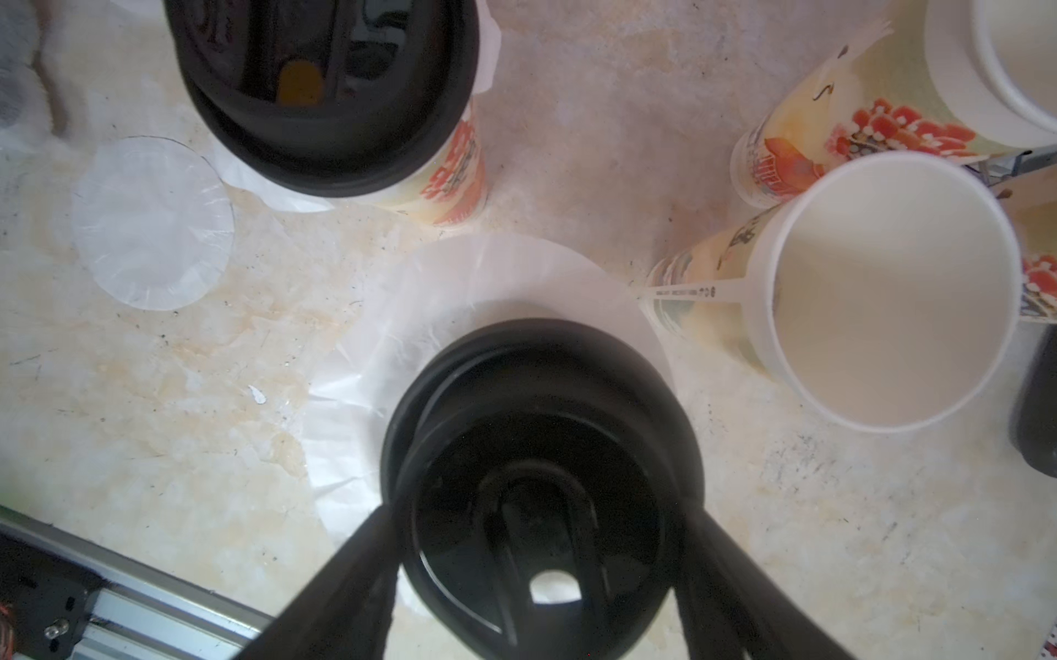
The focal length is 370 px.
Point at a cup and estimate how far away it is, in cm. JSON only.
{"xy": [915, 312], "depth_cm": 15.1}
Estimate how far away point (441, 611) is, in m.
0.095
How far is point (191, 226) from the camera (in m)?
0.279
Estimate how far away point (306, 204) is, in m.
0.124
